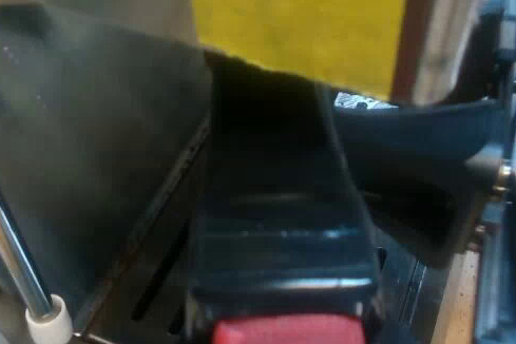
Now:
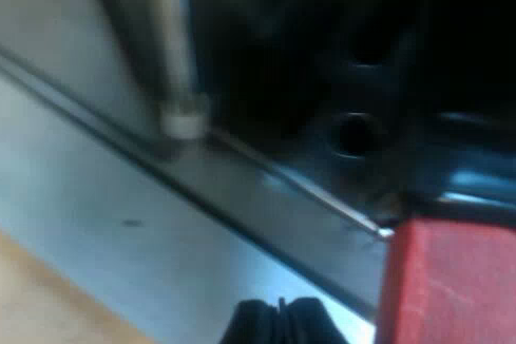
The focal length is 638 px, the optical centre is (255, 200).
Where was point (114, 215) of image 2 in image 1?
out of view
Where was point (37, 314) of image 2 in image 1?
out of view
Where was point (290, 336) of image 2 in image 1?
on the gripper
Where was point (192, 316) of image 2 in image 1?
out of view
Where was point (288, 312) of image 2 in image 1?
on the gripper
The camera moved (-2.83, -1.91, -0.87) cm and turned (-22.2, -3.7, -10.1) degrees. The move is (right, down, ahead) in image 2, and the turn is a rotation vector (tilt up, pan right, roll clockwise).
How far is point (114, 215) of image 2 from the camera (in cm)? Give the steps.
Same point in image 1: out of view, so can't triangulate
Estimated depth: about 25.0 cm
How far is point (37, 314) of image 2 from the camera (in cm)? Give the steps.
Same point in image 1: out of view, so can't triangulate
Estimated depth: about 28.7 cm
